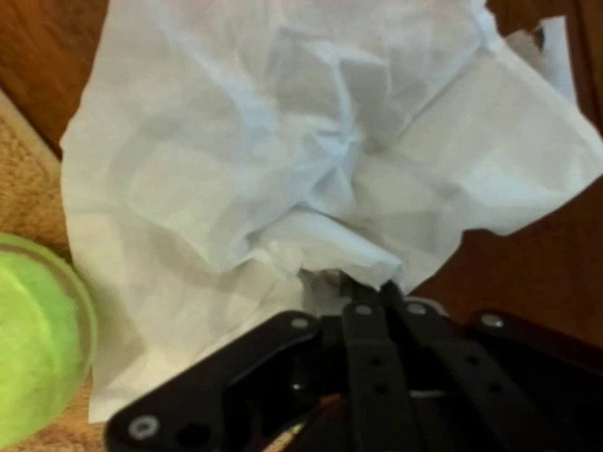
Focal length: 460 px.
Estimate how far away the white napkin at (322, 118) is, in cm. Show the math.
Physical size ≈ 14.0 cm
Edge pixels: (67, 227), (503, 41)
Apparent size = √((503 - 67)² + (227 - 41)²) = 474 px
Distance from the camera = focal length · physical size / apparent size = 460 · 14.0 / 474 = 13.6 cm
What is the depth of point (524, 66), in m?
0.13
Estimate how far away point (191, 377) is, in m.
0.10
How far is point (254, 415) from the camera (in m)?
0.10
